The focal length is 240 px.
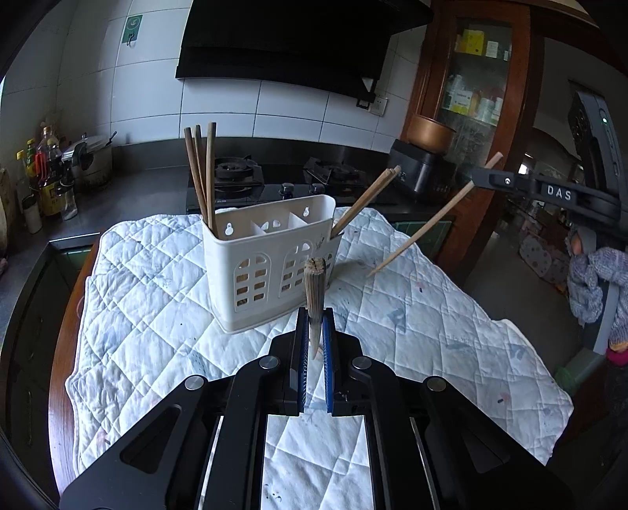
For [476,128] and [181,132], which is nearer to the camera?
[181,132]

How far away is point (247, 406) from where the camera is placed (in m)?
0.06

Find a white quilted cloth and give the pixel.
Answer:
[157, 314]

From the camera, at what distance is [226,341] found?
11.17 inches

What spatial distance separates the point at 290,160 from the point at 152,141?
0.65 metres

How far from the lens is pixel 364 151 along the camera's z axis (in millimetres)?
1230

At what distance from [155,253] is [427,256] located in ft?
3.69

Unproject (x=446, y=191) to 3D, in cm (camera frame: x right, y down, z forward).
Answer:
(60.5, -29.3, 99.4)

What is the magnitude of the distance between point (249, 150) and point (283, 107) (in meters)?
0.26

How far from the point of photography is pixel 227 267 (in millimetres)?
235

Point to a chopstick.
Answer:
[315,290]

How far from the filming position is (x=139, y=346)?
0.24m

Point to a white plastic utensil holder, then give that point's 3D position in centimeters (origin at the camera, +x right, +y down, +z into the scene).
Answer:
[271,259], at (-5.1, 0.6, 26.7)

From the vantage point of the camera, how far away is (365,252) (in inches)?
20.74

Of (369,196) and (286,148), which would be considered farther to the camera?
(286,148)

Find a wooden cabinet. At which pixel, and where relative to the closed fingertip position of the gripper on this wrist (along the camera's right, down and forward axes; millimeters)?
(471,79), offset (819, -961, 696)

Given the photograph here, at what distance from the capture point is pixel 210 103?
2.618 feet

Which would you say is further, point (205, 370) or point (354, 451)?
point (205, 370)

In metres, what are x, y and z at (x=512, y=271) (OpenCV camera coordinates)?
(2.628, 0.234, 2.459)

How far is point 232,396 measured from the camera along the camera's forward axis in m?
0.06

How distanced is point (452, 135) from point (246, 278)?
1064 mm
